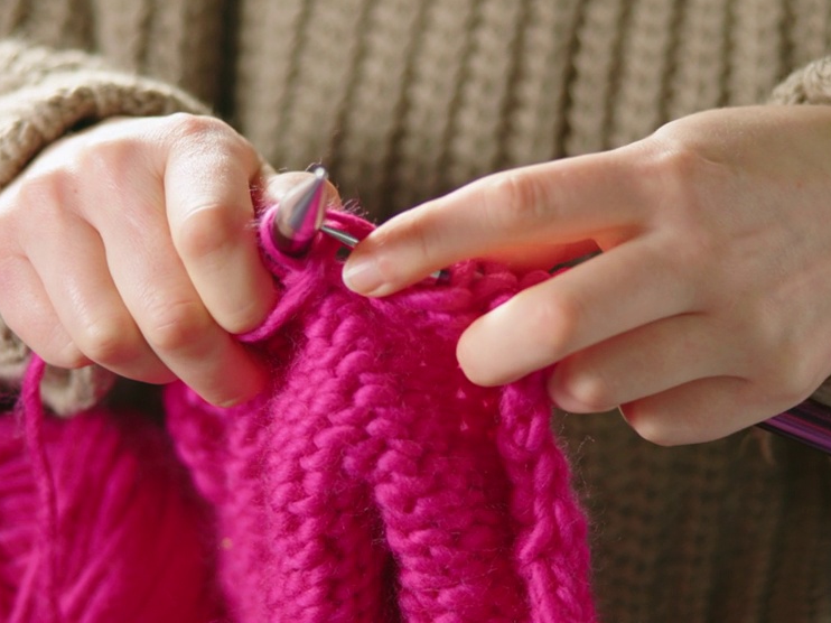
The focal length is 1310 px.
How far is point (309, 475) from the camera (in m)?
0.35
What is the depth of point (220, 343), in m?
0.35
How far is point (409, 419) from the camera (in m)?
0.35
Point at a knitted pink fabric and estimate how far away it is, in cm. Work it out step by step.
Pixel: (384, 464)
Endpoints: (244, 337), (594, 616)
Size in pixels = √((594 - 244)² + (616 - 337)²) = 448 px
Actual size ≈ 12.1 cm
Distance = focal length × actual size / size in pixels = 1310 × 12.1 / 448 = 35.4 cm
